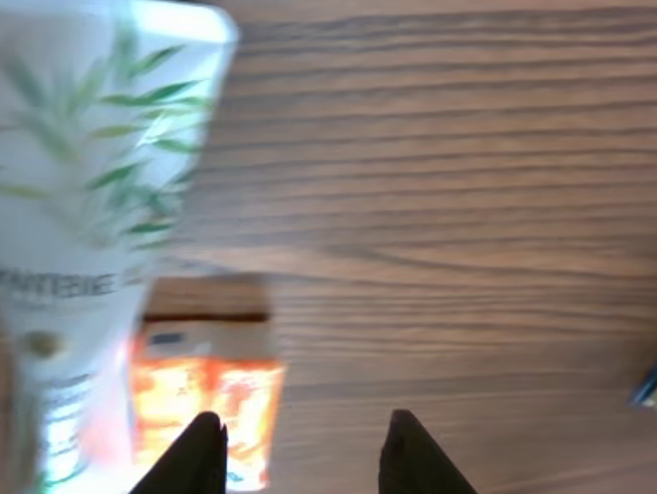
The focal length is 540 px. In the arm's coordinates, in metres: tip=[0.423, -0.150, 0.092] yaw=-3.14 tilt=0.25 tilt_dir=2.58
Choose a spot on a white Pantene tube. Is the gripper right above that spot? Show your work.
White Pantene tube: pixel (64, 74)
Where the gripper would land: (228, 186)
Offset right in the picture: about -0.038 m
Offset up in the picture: about 0.045 m
Picture right, in the arm's axes = (cos(yaw), sin(yaw)) = (cos(-3.14), sin(-3.14)) = (-1.000, -0.002)
Picture up, in the arm's axes = (-sin(yaw), cos(yaw)) = (0.002, -1.000)
Move = offset right * picture right + offset up * picture up = -0.038 * (-1.000, -0.002) + 0.045 * (0.002, -1.000) = (0.038, -0.045) m
Goal = tip + move = (0.423, -0.150) + (0.038, -0.045) = (0.461, -0.195) m
Distance to move = sqrt(0.038^2 + (-0.045)^2) = 0.059 m
Lined up (within 0.02 m)? 0.059 >= 0.02, so no
